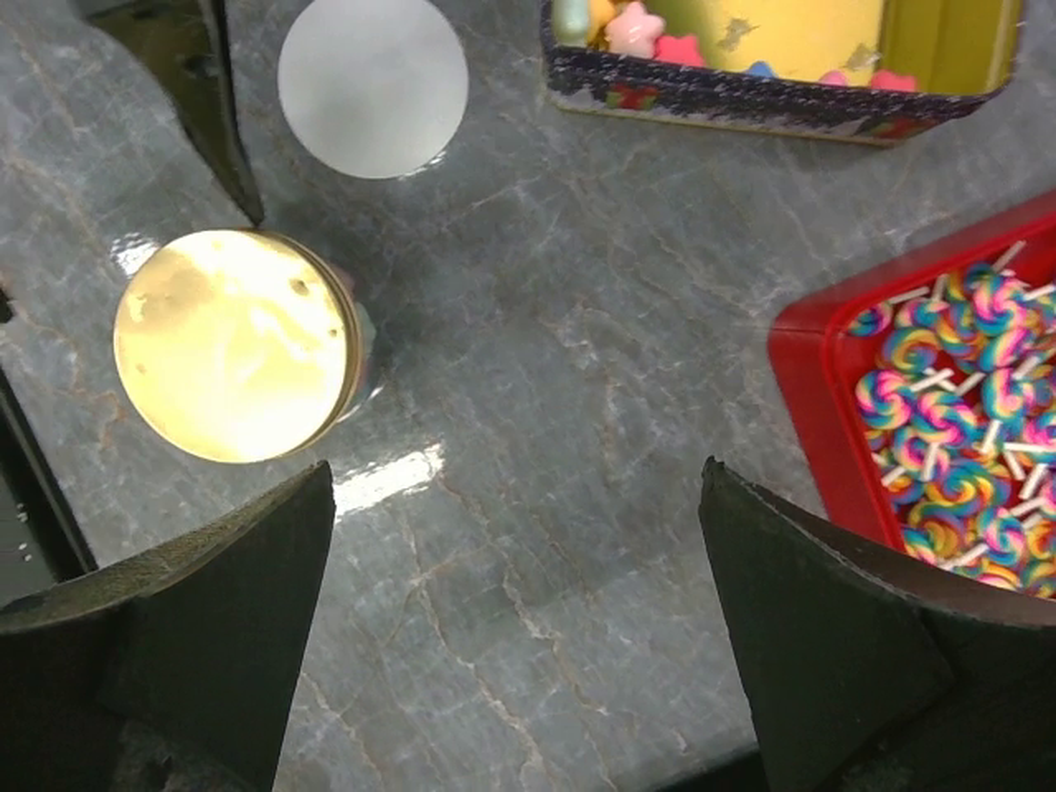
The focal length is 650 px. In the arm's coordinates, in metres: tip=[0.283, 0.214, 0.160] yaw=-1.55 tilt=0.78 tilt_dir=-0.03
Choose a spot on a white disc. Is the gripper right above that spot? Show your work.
White disc: pixel (372, 70)
Going straight down, the gripper lands at: (505, 415)
Offset right in the image ≈ -0.055 m
Offset up in the image ≈ 0.151 m
Image right, in the arm's axes = (cos(yaw), sin(yaw)) = (cos(-1.55), sin(-1.55)) = (0.021, -1.000)
Image up, in the arm's axes = (-sin(yaw), cos(yaw)) = (1.000, 0.021)
Move = offset right × image right + offset up × image up = -0.055 × (0.021, -1.000) + 0.151 × (1.000, 0.021) = (0.150, 0.058) m
New position = tip + move = (0.283, 0.214) + (0.150, 0.058) = (0.433, 0.272) m
Distance to move = √(0.150² + 0.058²) = 0.161 m
Lined up (within 0.02 m)? 0.161 ≥ 0.02, so no
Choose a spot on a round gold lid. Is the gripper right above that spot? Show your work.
Round gold lid: pixel (233, 342)
Going straight down, the gripper lands at: (505, 415)
Offset right in the image ≈ -0.093 m
Offset up in the image ≈ 0.035 m
Image right, in the arm's axes = (cos(yaw), sin(yaw)) = (cos(-1.55), sin(-1.55)) = (0.021, -1.000)
Image up, in the arm's axes = (-sin(yaw), cos(yaw)) = (1.000, 0.021)
Move = offset right × image right + offset up × image up = -0.093 × (0.021, -1.000) + 0.035 × (1.000, 0.021) = (0.033, 0.094) m
New position = tip + move = (0.283, 0.214) + (0.033, 0.094) = (0.316, 0.308) m
Distance to move = √(0.033² + 0.094²) = 0.100 m
Lined up (within 0.02 m)? 0.100 ≥ 0.02, so no
